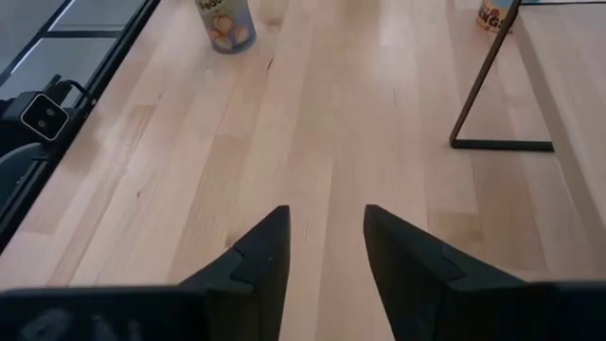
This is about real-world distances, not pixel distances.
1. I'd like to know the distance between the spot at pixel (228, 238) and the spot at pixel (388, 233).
Approximately 24.4 centimetres
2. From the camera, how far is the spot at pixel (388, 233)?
Approximately 8.3 centimetres
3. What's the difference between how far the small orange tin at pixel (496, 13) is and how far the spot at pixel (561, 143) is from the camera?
Approximately 23.3 centimetres
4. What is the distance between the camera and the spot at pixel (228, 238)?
Approximately 30.1 centimetres
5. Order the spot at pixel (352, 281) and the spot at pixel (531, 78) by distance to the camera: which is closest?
The spot at pixel (531, 78)
